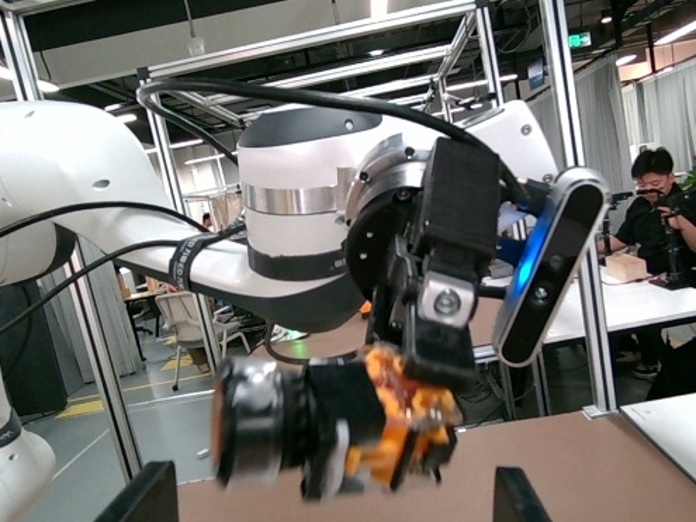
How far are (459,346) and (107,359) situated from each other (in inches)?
50.24

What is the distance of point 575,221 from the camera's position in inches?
11.53

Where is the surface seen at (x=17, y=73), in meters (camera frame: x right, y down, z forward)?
(-0.750, -0.425, 1.282)

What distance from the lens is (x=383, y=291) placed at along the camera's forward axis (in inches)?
12.97

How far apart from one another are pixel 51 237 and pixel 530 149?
17.27 inches

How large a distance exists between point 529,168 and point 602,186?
0.06 metres

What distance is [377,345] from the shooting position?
12.36 inches

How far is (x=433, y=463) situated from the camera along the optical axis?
11.23 inches

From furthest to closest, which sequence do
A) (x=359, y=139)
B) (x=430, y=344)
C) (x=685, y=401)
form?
(x=685, y=401) > (x=359, y=139) > (x=430, y=344)

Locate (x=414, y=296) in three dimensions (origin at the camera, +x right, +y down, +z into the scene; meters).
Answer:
(0.034, 0.018, 0.276)

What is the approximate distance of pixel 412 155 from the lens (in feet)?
1.04

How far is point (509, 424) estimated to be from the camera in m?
1.30

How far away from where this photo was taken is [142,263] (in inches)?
17.83

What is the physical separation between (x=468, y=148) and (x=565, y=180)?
2.29 inches

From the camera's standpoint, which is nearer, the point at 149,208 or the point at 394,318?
the point at 394,318

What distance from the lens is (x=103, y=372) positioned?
4.423ft

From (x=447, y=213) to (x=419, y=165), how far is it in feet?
0.16

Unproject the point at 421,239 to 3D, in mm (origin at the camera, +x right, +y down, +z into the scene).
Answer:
(37, -11, 277)

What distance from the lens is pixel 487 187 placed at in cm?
27.9

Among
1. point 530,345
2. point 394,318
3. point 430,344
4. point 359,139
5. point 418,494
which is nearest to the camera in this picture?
point 430,344

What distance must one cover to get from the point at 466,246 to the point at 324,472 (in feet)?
0.44

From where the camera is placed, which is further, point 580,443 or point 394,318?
point 580,443

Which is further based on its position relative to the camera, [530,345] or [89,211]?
[89,211]
